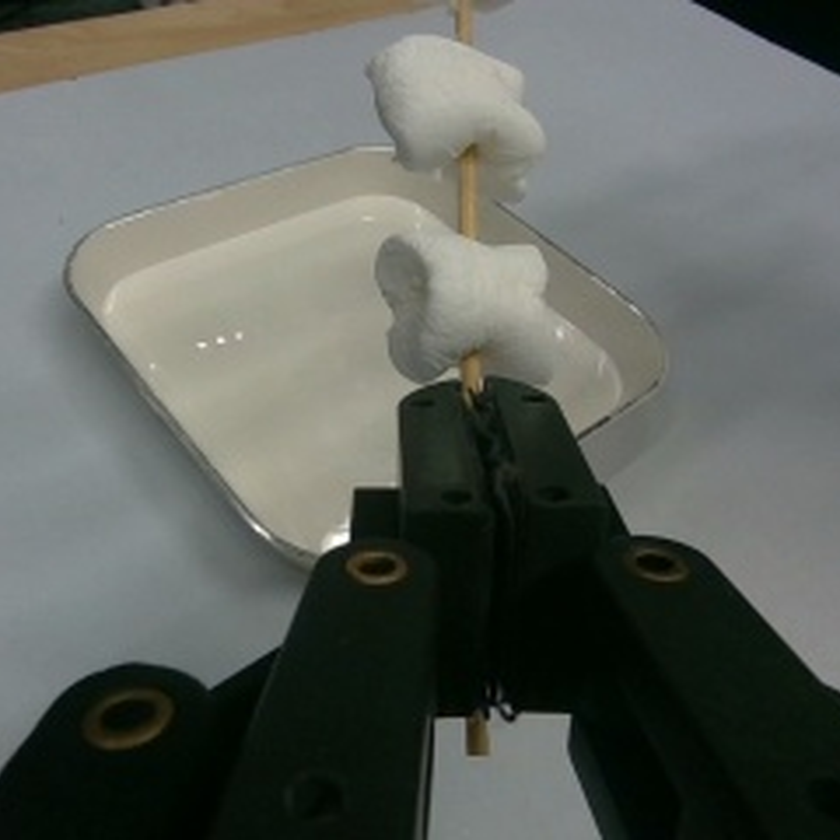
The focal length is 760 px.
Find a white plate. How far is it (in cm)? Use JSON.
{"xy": [222, 281], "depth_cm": 26.0}
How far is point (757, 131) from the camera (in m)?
0.395
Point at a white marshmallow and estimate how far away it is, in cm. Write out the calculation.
Position in the image: (446, 92)
Edges: (435, 170), (475, 50)
Size in pixels = sqrt((475 - 435)^2 + (170 - 50)^2) = 126 px
True size ≈ 1.7 cm
Distance from the camera = focal length * true size / size in pixels = 760 * 1.7 / 126 = 10.3 cm
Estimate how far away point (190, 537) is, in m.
0.197
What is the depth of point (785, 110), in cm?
41.6
